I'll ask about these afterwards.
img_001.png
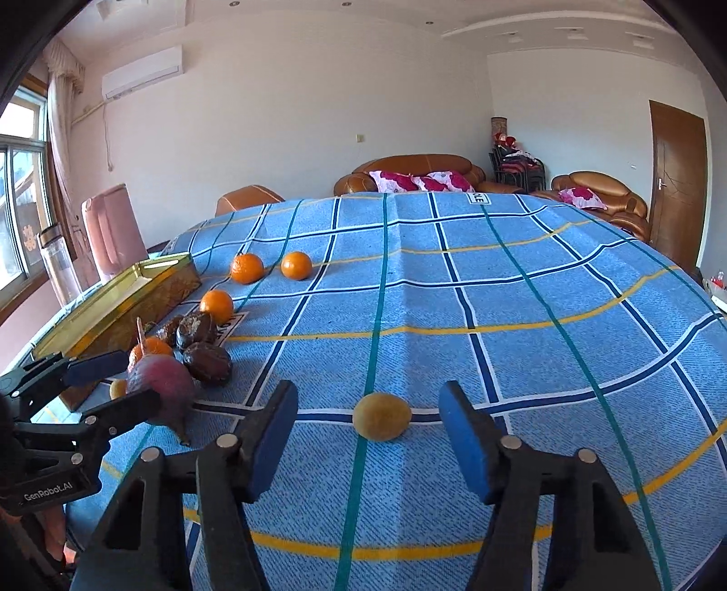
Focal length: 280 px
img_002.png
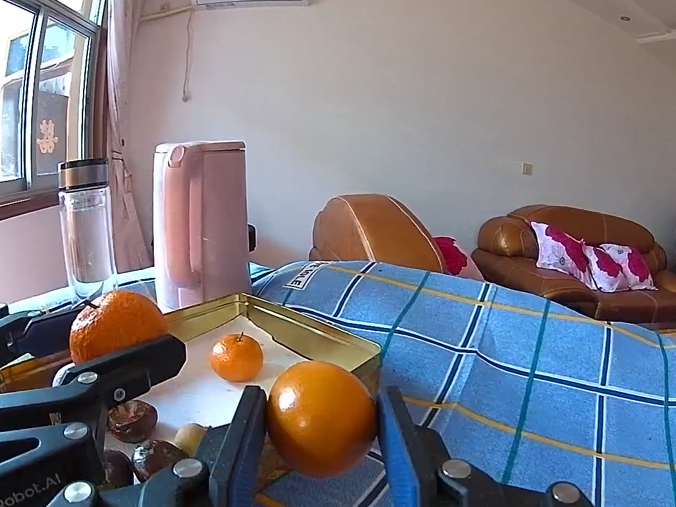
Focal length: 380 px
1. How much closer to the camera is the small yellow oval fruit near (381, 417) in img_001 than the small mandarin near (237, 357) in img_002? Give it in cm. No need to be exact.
18 centimetres
